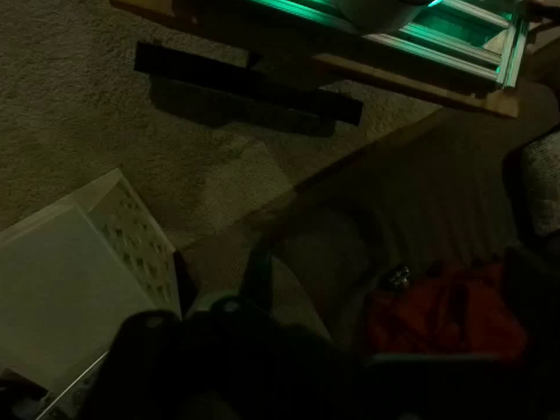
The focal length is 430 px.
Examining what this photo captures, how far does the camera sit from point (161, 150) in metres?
1.248

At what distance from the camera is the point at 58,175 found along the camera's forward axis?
3.804 ft

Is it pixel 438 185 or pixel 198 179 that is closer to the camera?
pixel 438 185

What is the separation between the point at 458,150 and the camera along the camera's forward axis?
99.1 centimetres

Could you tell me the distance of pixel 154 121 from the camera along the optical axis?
1223 mm

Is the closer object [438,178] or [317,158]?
[438,178]

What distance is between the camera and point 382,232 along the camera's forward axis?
971 millimetres

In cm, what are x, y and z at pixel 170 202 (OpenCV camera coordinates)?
(-32.2, -2.3, 128.7)

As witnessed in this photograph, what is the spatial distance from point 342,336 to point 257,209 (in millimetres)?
527

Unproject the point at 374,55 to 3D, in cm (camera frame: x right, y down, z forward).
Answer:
(13.7, -22.4, 61.2)

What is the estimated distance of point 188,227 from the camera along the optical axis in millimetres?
1324

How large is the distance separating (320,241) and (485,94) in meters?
0.460

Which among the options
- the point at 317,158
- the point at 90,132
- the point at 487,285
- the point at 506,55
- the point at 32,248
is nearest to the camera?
the point at 32,248

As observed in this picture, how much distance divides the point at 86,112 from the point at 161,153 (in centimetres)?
21.5

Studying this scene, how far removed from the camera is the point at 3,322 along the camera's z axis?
51.6 cm

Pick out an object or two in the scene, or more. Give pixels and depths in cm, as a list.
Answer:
- lattice-sided stand (41, 291): 51.0 cm
- adjoining red cloth (420, 321): 94.6 cm
- sofa (440, 186): 98.8 cm
- likely toy (399, 278): 99.6 cm

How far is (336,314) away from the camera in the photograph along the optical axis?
0.984 m

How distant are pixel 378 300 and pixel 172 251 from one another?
600 millimetres
